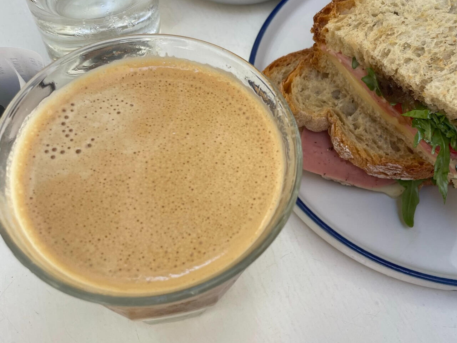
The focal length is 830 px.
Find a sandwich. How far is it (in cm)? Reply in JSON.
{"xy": [346, 132], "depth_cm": 44.6}
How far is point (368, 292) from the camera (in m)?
0.41
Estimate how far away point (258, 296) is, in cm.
40.7
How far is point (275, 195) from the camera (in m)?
0.35
